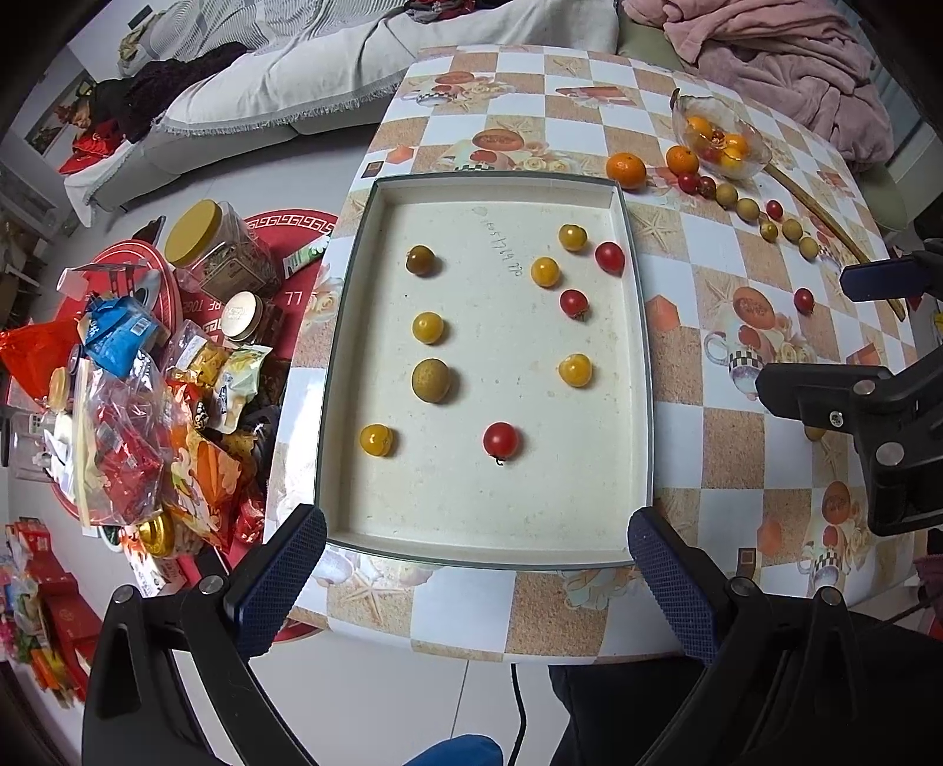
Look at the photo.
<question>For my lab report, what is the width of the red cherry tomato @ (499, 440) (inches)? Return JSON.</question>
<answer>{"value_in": 0.9}</answer>
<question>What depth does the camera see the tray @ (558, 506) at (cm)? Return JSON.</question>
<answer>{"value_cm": 23.0}</answer>
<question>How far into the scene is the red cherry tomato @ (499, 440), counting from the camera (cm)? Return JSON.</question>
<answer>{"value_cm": 22.3}</answer>
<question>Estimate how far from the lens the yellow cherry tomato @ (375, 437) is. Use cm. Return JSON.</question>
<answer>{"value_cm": 23.2}</answer>
